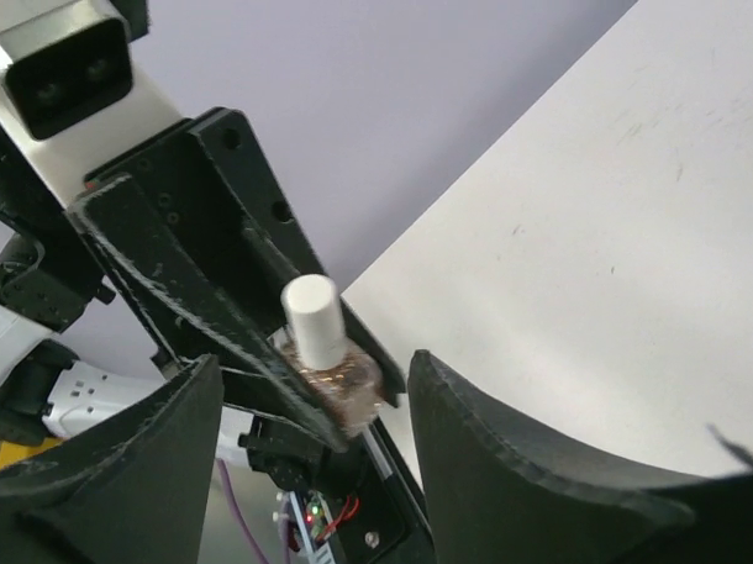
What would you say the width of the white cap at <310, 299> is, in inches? approx. 0.6 inches
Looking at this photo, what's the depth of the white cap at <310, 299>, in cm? approx. 15.7 centimeters
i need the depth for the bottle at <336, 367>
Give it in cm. approx. 17.7 centimeters
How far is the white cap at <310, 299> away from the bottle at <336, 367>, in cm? approx. 3.2 centimeters
